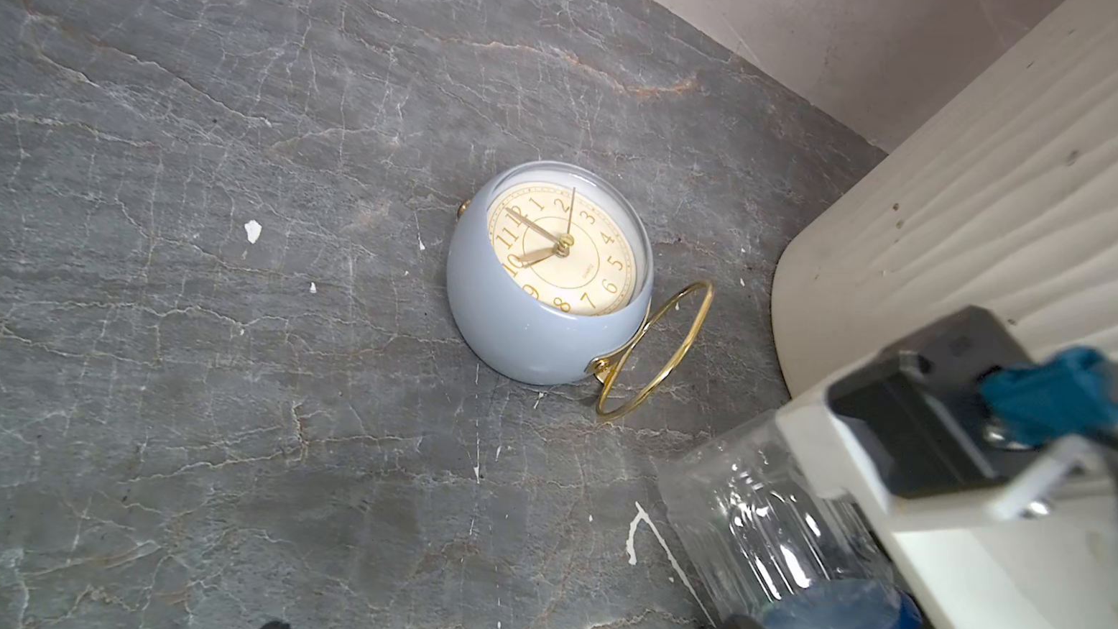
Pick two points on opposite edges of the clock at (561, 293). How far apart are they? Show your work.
Actual span ≈ 8.6 cm
Opposite edges: (490, 366), (638, 216)
Apparent span = sqrt((638 - 490)^2 + (366 - 216)^2) = 211 px
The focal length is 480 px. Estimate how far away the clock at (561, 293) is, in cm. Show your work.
Distance = focal length * actual span / apparent span = 480 * 8.6 / 211 = 19.6 cm
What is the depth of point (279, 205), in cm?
21.2
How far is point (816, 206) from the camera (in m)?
0.35
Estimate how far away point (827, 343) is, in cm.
25.2
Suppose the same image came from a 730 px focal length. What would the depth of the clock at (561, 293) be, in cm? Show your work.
Distance = focal length * actual span / apparent span = 730 * 8.6 / 211 = 29.8 cm
